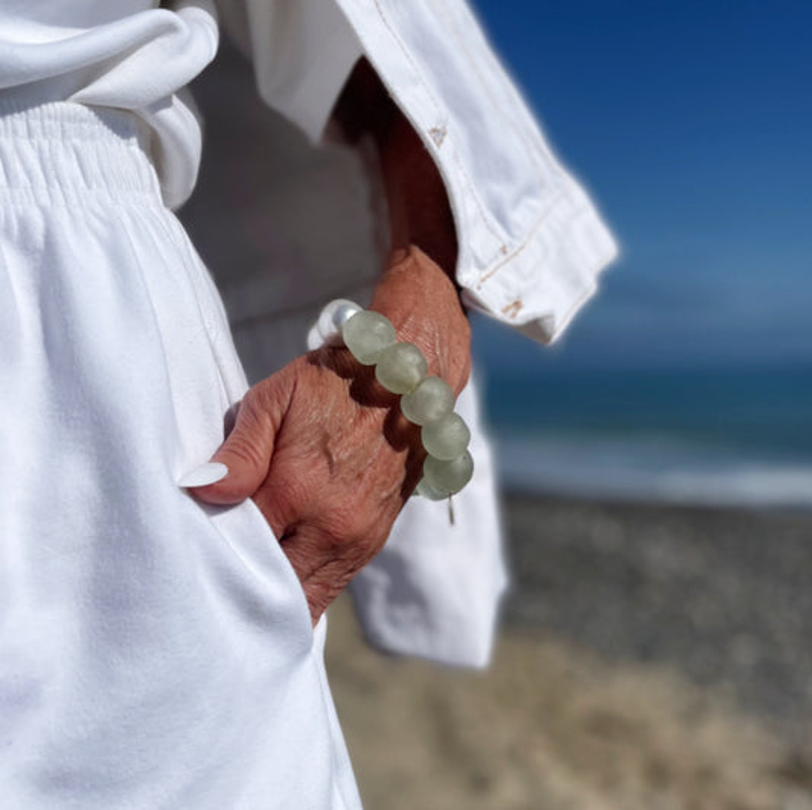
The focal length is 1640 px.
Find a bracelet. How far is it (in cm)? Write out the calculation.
Position in the image: (410, 387)
Opposite edges: (337, 299), (469, 480)
Apparent size = √((469 - 337)² + (480 - 299)²) = 224 px
Actual size ≈ 7.7 cm
Depth = focal length · actual size / apparent size = 1640 · 7.7 / 224 = 56.4 cm
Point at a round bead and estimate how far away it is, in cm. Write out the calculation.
Position in the image: (428, 401)
Opposite edges: (404, 414), (450, 389)
Apparent size = √((450 - 404)² + (414 - 389)²) = 52 px
Actual size ≈ 1.8 cm
Depth = focal length · actual size / apparent size = 1640 · 1.8 / 52 = 56.8 cm
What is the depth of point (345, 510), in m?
0.551
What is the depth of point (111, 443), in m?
0.505
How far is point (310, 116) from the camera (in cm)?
66.7
